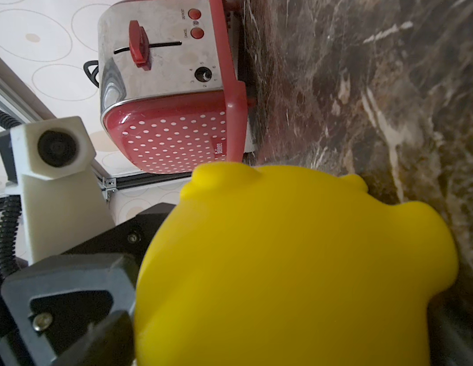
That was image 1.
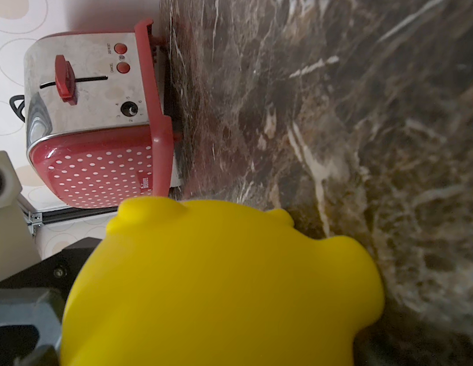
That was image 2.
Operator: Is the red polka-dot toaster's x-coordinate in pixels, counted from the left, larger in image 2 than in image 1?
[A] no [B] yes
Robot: A
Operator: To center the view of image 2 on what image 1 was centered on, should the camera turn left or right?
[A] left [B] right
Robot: A
